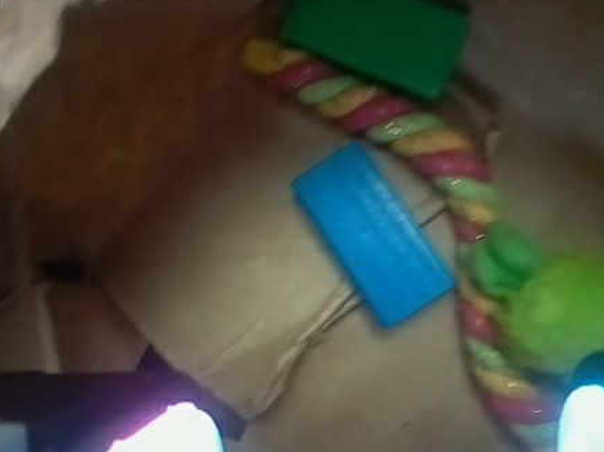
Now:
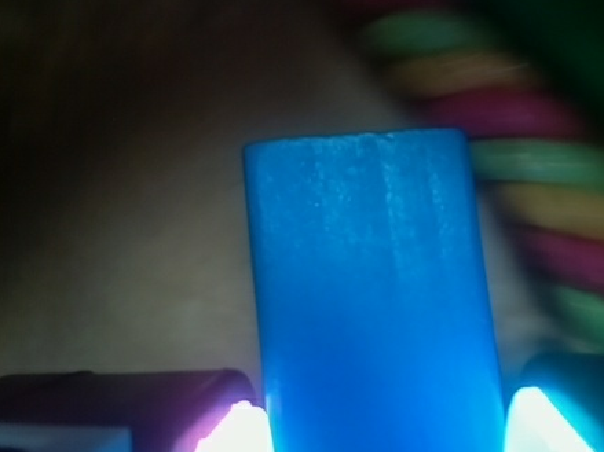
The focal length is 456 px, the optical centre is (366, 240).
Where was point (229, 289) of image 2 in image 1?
[310, 268]
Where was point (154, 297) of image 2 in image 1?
[273, 284]
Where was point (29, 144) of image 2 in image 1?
[173, 225]
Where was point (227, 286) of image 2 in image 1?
[309, 266]
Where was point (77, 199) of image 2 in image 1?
[213, 246]
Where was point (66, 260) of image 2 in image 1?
[219, 280]
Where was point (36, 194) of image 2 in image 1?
[188, 251]
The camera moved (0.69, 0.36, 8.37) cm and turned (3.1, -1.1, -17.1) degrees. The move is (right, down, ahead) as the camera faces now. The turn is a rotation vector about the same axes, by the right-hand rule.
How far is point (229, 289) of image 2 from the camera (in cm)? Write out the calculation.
In image 1: (310, 268)
Lens distortion: small
With the camera's turn undone = (310, 268) rotated by (-3.1, 1.1, 17.1) degrees = (309, 276)
Disparity in x = 309 - 229 = 80 px
Pixels from centre = 309 - 366 = -57 px
Depth = (focal length * move right - pixels from centre * move ahead) / disparity = (456 * 0.69 - (-57) * 8.37) / 80 = (314.64 - (-477.09)) / 80 = 791.73 / 80 = 9.9 cm
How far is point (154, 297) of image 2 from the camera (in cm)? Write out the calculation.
In image 1: (273, 284)
Lens distortion: small
With the camera's turn undone = (273, 284) rotated by (-3.1, 1.1, 17.1) degrees = (269, 280)
Disparity in x = 269 - 154 = 115 px
Pixels from centre = 269 - 366 = -97 px
Depth = (focal length * move right - pixels from centre * move ahead) / disparity = (456 * 0.69 - (-97) * 8.37) / 115 = (314.64 - (-811.89)) / 115 = 1126.53 / 115 = 9.8 cm
